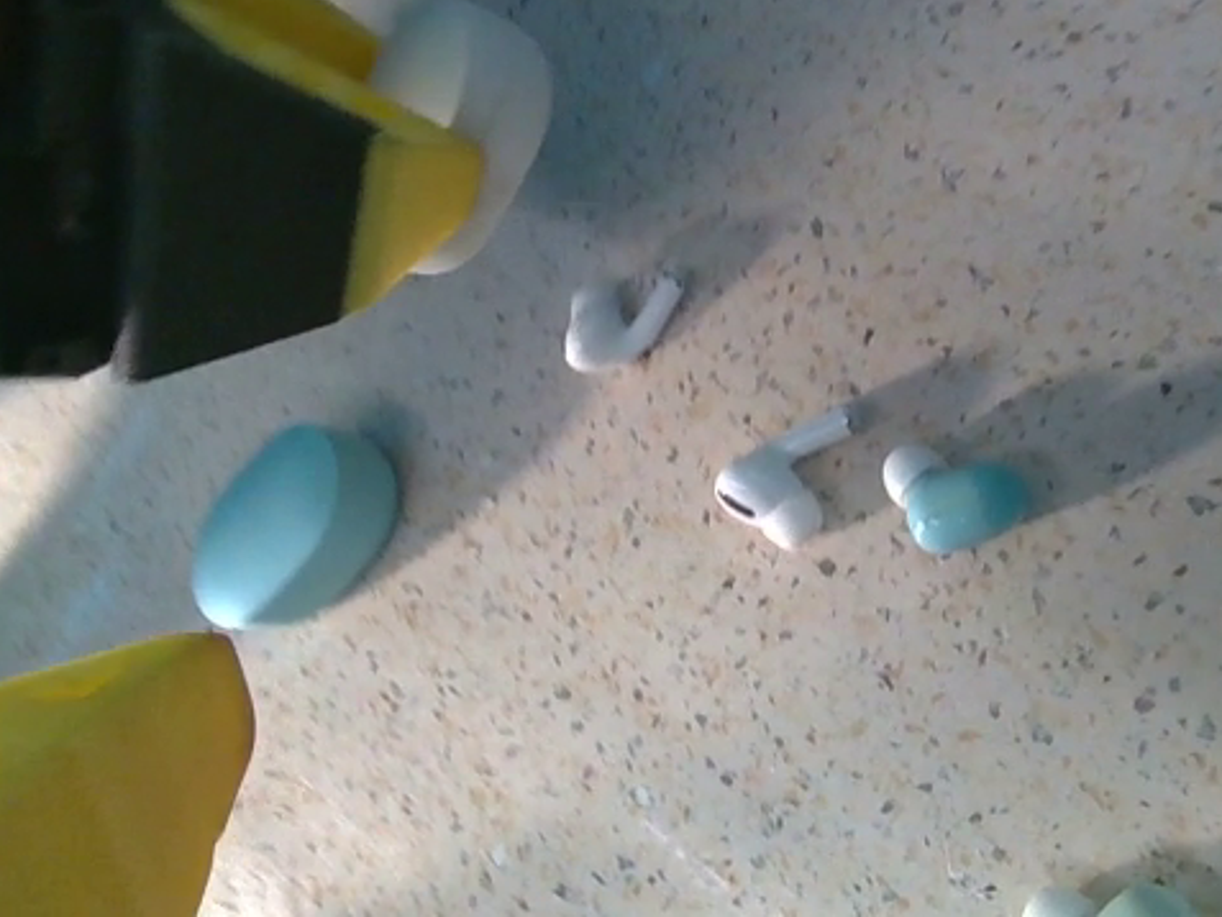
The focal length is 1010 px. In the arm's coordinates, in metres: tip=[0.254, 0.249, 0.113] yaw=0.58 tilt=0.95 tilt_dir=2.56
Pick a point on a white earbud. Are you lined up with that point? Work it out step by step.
White earbud: at (762, 493)
Going straight down, the gripper lands at: (1028, 696)
Error right in the image ≈ -0.045 m
Error up in the image ≈ 0.039 m
Image right, in the arm's axes = (cos(yaw), sin(yaw)) = (cos(0.58), sin(0.58)) = (0.836, 0.548)
Image up, in the arm's axes = (-sin(yaw), cos(yaw)) = (-0.548, 0.836)
Move = error right × image right + error up × image up = -0.045 × (0.836, 0.548) + 0.039 × (-0.548, 0.836) = (-0.059, 0.008) m
Goal = tip + move = (0.254, 0.249) + (-0.059, 0.008) = (0.195, 0.257) m
Length of the move = √((-0.059)² + 0.008²) = 0.060 m
Lined up (within 0.02 m)? 0.060 ≥ 0.02, so no
